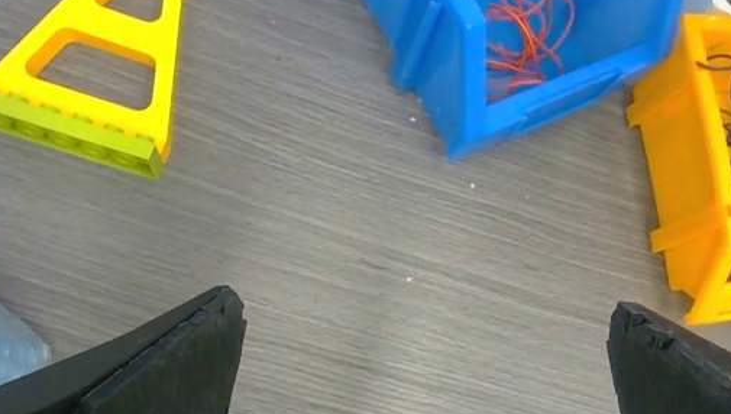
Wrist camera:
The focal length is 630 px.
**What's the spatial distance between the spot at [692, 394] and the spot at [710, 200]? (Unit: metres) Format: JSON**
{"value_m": 0.294}

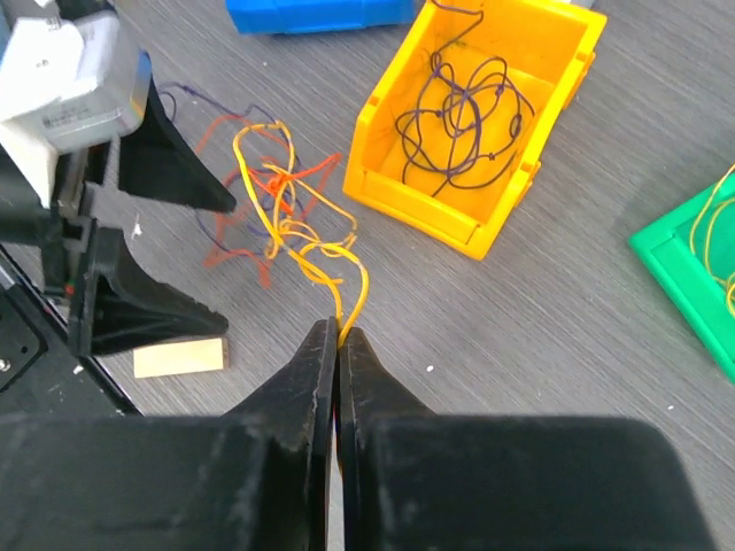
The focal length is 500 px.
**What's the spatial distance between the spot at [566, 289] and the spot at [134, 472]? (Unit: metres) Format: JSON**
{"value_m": 0.393}

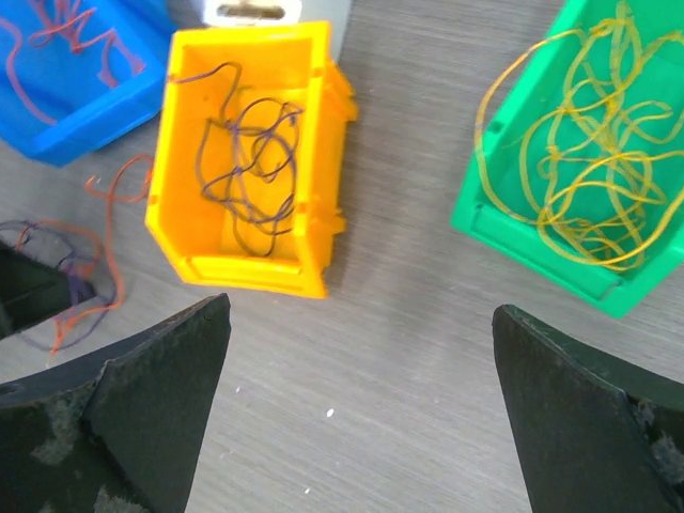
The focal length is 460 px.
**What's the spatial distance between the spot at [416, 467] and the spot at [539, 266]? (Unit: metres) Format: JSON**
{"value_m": 0.168}

